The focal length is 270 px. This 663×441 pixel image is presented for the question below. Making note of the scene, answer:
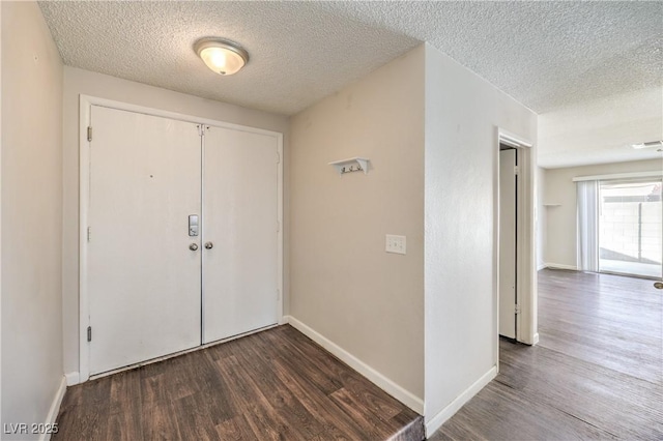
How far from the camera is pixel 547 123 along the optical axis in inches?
131

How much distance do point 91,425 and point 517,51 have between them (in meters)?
3.61

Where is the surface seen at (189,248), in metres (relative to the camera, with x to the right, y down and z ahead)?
(-1.33, 0.27, 2.55)

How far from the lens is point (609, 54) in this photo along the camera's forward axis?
73.3 inches

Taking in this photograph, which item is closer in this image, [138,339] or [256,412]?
[256,412]

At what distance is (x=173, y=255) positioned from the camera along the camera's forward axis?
8.13ft

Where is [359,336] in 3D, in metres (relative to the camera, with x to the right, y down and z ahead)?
(0.24, 0.96, 2.26)

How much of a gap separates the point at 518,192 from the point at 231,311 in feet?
10.6

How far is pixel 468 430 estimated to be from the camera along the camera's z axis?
175 centimetres

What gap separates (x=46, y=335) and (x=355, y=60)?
2.64 m

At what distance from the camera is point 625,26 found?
158 cm

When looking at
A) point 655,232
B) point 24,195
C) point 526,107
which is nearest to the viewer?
point 24,195

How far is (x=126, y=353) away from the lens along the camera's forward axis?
227 cm

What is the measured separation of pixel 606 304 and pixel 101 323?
249 inches

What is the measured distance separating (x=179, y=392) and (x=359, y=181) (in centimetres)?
208

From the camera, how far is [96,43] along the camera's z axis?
1778mm

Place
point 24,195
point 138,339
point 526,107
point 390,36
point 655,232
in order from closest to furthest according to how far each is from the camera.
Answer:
point 24,195 < point 390,36 < point 138,339 < point 526,107 < point 655,232

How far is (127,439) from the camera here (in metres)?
1.58

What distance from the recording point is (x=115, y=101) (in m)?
2.21

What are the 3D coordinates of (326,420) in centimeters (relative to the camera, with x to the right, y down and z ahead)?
(-3, 126, 172)

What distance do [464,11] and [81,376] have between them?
3565 mm

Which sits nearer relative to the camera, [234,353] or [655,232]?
[234,353]

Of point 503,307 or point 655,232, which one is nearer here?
point 503,307
